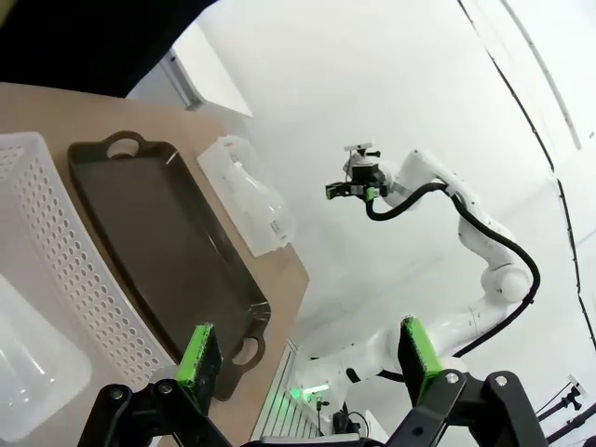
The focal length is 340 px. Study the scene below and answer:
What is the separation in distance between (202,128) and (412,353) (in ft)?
2.789

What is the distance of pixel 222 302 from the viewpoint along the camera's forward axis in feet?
1.775

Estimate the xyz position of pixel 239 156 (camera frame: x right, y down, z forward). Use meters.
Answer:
(-0.158, -0.195, 0.902)

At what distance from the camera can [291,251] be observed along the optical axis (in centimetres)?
100.0

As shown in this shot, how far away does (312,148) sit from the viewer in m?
1.461

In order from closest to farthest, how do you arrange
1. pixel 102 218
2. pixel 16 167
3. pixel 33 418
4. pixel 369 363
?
pixel 33 418, pixel 16 167, pixel 102 218, pixel 369 363

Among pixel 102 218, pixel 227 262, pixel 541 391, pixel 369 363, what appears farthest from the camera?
pixel 541 391

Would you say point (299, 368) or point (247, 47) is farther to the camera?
point (247, 47)

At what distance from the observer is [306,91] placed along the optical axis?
139.7cm

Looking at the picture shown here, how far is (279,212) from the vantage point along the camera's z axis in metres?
0.843

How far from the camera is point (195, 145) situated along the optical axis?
75.8 centimetres

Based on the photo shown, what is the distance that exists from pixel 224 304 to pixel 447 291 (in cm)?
135.1

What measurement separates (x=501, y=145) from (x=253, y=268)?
1308 mm

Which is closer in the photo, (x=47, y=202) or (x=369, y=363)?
(x=47, y=202)

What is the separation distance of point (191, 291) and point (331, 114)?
3.745ft

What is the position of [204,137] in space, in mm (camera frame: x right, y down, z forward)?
(-239, -233, 825)

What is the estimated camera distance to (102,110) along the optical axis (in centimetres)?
48.6

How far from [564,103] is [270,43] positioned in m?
1.494

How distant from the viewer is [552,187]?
135.1 centimetres

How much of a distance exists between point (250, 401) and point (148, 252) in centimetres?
26.7

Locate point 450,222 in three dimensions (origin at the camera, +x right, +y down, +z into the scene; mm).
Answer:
(715, -28, 1474)

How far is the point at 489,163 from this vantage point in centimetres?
137.8

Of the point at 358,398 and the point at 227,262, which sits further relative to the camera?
the point at 358,398
